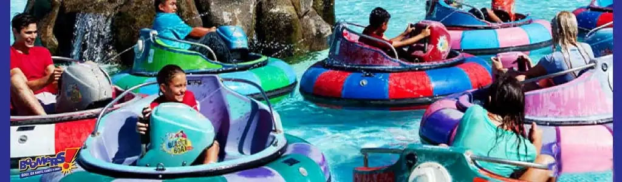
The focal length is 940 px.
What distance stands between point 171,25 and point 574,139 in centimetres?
431

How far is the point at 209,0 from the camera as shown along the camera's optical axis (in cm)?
1237

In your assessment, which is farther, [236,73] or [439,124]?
[236,73]

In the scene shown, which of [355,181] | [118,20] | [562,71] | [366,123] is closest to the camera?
[355,181]

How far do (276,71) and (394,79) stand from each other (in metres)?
1.39

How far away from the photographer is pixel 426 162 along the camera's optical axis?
4375 mm

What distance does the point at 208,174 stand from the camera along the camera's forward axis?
4859 millimetres

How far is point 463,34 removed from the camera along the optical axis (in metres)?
11.6

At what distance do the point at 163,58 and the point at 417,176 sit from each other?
4944mm

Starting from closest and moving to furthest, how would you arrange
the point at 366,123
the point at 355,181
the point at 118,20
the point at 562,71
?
the point at 355,181 < the point at 562,71 < the point at 366,123 < the point at 118,20

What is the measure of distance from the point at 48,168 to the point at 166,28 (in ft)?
10.0

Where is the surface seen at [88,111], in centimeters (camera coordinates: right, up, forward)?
(-149, -14, 633)

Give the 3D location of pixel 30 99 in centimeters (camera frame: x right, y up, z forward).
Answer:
(-193, -6, 645)

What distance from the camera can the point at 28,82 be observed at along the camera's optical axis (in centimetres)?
677

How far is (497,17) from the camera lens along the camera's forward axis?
12.1 m

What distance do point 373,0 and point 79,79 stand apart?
1504 cm

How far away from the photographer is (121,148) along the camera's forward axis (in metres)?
5.79

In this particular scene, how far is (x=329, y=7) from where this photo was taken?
46.4ft

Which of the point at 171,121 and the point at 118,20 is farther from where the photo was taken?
the point at 118,20

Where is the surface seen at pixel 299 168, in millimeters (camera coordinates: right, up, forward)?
(-65, -428, 5156)

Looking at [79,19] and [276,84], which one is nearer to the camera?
[276,84]

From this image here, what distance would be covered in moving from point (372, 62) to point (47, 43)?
17.7 feet

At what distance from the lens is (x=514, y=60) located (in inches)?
299
